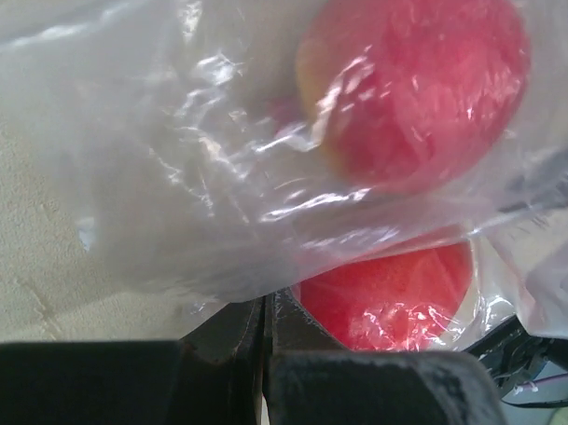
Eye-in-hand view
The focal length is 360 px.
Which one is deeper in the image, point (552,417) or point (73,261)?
point (552,417)

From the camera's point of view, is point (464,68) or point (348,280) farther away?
point (348,280)

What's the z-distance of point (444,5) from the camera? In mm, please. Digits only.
133

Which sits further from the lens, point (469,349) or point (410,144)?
point (469,349)

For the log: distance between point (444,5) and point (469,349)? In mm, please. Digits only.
356

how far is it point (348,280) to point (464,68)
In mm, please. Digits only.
96

